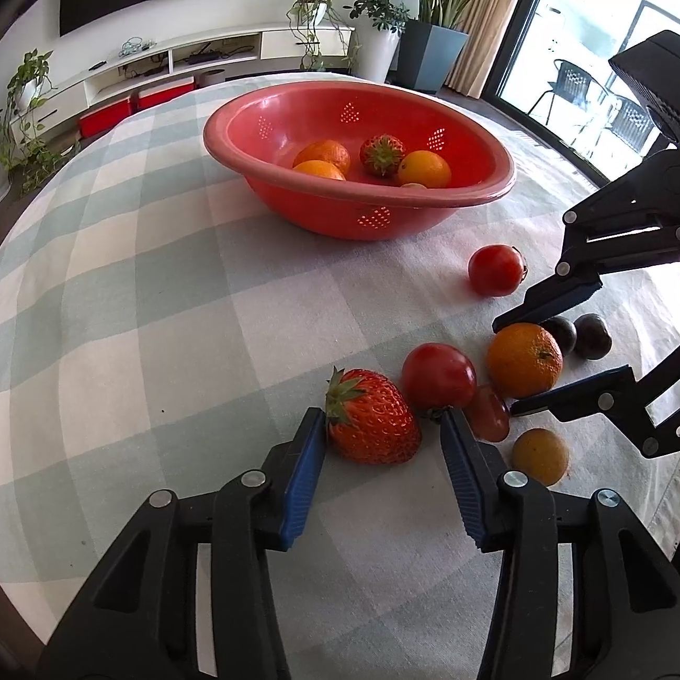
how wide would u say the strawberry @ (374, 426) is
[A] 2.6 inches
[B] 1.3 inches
B
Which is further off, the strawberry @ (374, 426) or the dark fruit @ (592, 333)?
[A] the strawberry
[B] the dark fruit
B
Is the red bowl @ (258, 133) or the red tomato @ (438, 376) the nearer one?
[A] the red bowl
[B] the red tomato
B
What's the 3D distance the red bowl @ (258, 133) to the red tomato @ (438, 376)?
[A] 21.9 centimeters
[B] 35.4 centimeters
A
